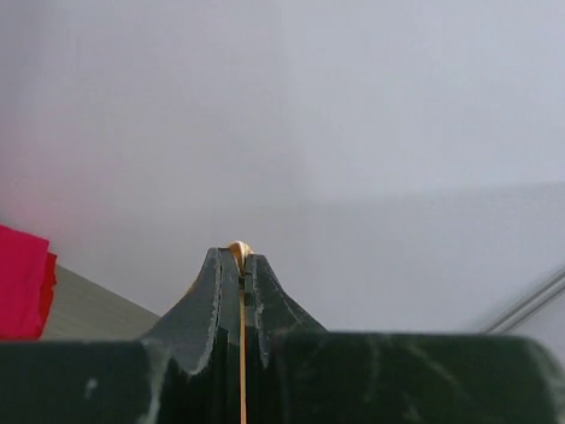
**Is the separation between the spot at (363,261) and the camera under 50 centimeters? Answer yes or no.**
no

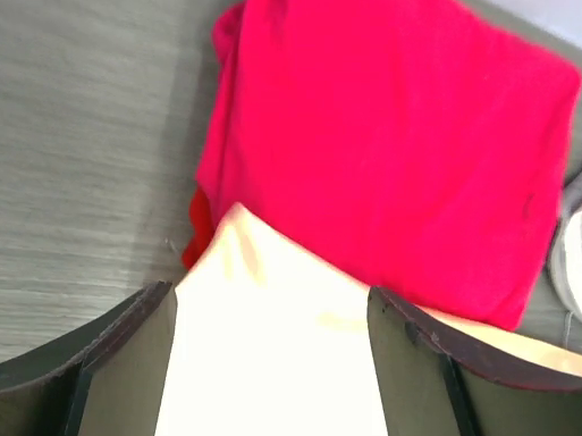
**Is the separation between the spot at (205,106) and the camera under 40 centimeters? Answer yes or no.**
yes

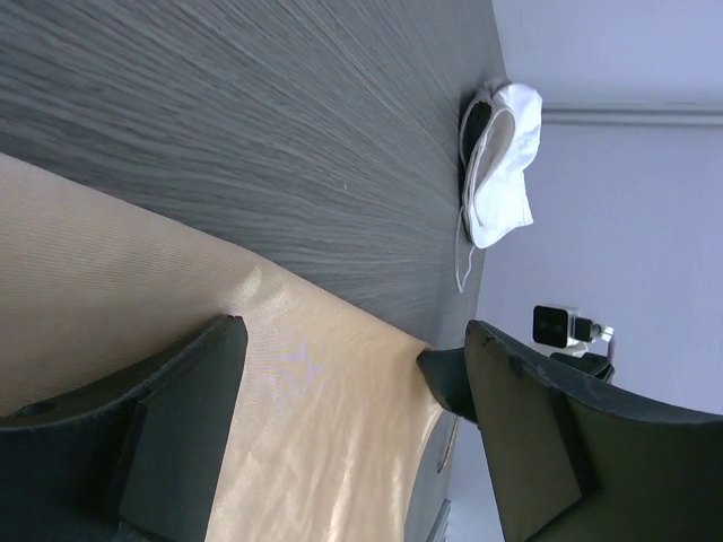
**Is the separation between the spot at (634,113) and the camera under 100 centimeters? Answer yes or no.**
yes

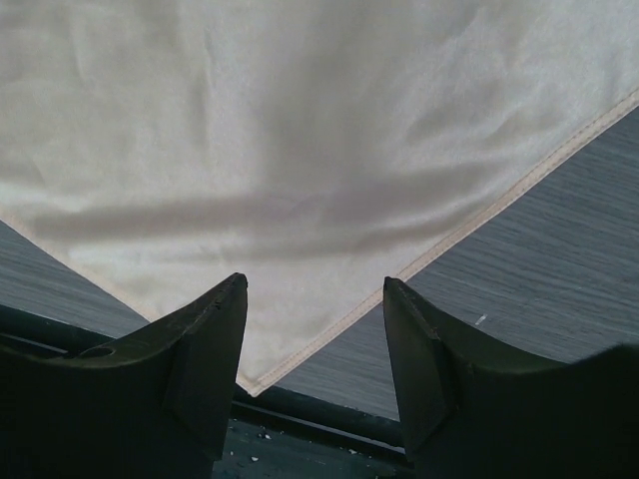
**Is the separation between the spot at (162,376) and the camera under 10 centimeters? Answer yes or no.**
yes

